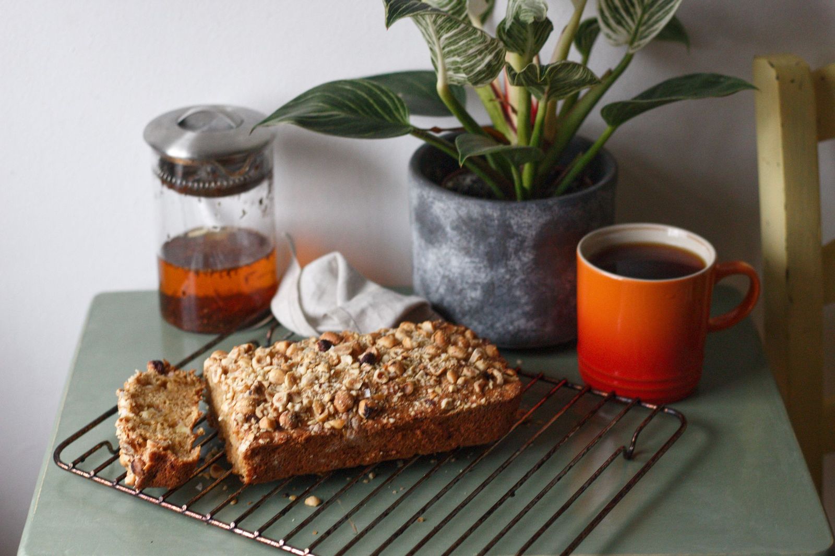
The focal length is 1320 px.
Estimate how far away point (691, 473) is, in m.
0.81
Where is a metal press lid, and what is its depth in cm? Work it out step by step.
Pixel: (207, 131)
Edges: (144, 134), (269, 129)
Apparent size = sqrt((269 - 144)^2 + (134 - 129)^2) = 125 px
True size ≈ 8.7 cm
Depth = focal length * true size / apparent size = 1320 * 8.7 / 125 = 91.9 cm
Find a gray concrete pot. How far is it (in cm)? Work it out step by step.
Pixel: (504, 251)
Edges: (413, 240), (574, 260)
Apparent size = sqrt((574 - 413)^2 + (260 - 240)^2) = 162 px
True size ≈ 11.2 cm
Depth = focal length * true size / apparent size = 1320 * 11.2 / 162 = 91.3 cm
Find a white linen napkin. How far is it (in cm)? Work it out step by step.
Pixel: (340, 299)
Edges: (278, 290), (440, 317)
Apparent size = sqrt((440 - 278)^2 + (317 - 290)^2) = 164 px
True size ≈ 12.0 cm
Depth = focal length * true size / apparent size = 1320 * 12.0 / 164 = 96.6 cm
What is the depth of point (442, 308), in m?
0.94
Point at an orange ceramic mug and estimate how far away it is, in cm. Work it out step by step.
Pixel: (649, 315)
Edges: (604, 389), (697, 236)
Apparent size = sqrt((697 - 604)^2 + (389 - 236)^2) = 179 px
True size ≈ 11.8 cm
Depth = focal length * true size / apparent size = 1320 * 11.8 / 179 = 87.0 cm
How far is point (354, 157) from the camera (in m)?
1.02
